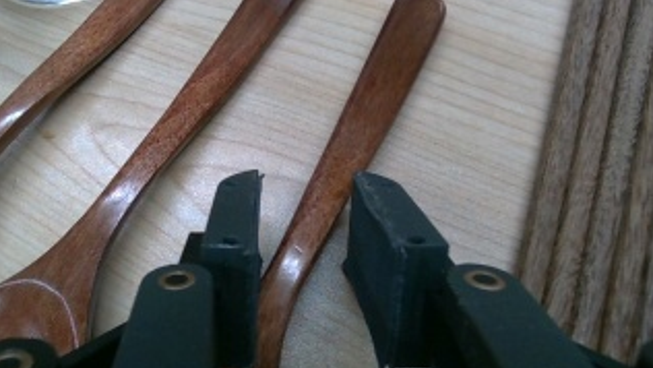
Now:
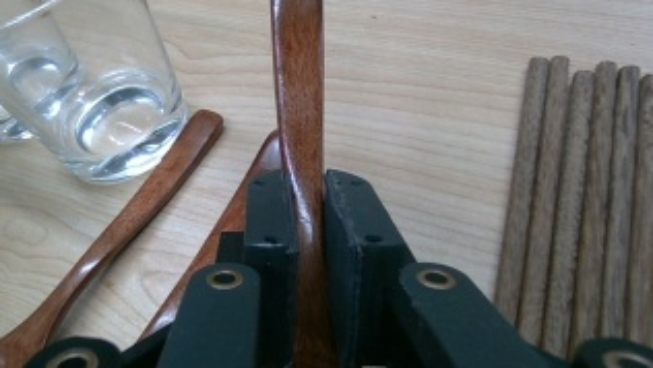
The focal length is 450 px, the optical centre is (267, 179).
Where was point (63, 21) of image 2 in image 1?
out of view
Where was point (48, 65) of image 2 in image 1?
out of view
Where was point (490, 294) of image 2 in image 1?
[528, 181]
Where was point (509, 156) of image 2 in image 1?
[560, 23]
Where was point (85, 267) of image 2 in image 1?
[11, 115]
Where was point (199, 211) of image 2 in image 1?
[172, 54]
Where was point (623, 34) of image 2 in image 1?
out of view
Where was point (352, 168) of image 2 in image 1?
[371, 18]
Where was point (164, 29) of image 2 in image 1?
out of view
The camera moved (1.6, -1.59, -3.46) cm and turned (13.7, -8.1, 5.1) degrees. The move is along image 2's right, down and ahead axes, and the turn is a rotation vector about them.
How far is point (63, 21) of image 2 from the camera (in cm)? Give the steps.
Same point in image 1: out of view, so can't triangulate
Estimated depth ≈ 13.8 cm
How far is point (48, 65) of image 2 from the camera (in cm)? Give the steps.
Same point in image 1: out of view, so can't triangulate
Estimated depth ≈ 14.6 cm
